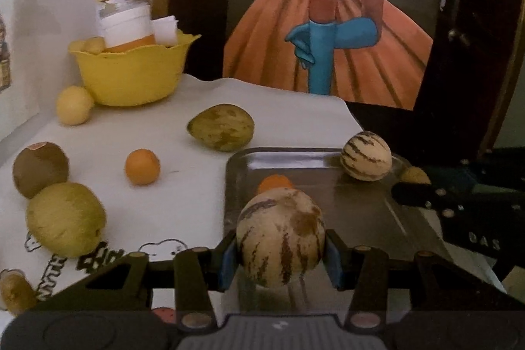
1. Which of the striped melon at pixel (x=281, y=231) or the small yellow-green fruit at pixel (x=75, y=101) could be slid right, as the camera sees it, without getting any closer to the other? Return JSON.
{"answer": "the striped melon"}
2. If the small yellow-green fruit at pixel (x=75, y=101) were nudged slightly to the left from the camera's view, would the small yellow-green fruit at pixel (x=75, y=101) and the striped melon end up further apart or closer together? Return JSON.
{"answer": "further apart"}
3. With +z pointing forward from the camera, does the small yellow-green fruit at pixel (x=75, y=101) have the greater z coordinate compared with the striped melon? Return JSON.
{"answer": "yes"}
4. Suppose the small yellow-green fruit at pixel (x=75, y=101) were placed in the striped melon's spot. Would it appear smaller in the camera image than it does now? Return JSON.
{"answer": "no"}
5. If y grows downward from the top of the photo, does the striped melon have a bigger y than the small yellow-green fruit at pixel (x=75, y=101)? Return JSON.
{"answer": "yes"}
